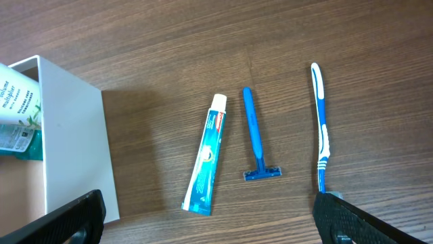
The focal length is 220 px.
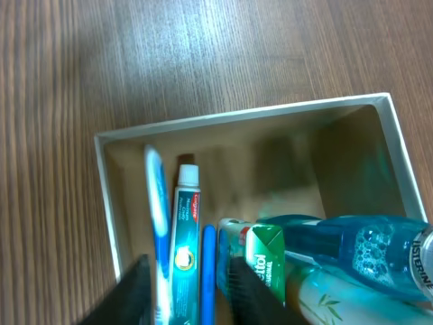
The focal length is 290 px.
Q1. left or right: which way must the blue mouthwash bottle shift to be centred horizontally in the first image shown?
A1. Right.

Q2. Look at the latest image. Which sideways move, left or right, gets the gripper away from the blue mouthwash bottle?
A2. Left.

